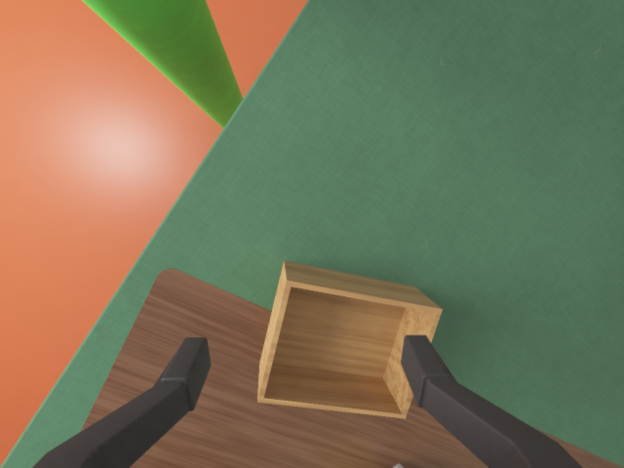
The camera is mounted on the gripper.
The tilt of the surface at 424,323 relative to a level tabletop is 90°.
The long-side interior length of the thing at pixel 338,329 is 4 inches.
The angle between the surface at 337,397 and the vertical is 0°.
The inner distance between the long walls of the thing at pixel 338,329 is 3 inches.
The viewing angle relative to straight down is 14°.
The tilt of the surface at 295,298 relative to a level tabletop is 0°.
